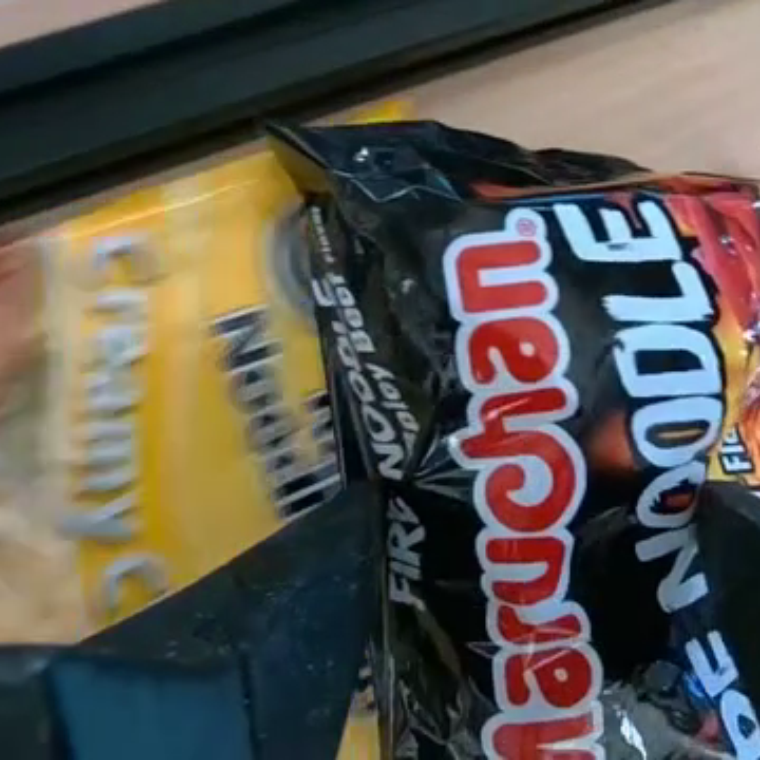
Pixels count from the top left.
In a per-half count of items, which half's total, left or right, does the dark packet near (617, 402) add to?
[A] right
[B] left
Answer: A
Seen from the wrist camera, if a straight sideways move brings the gripper against the yellow packet near (28, 425), which side of the yellow packet near (28, 425), left or right, gets touched?
[A] right
[B] left
Answer: A
Does nudging the yellow packet near (28, 425) on its left side, as the camera sees it, move it farther or closer, relative to the dark packet near (617, 402)?
[A] farther
[B] closer
Answer: B
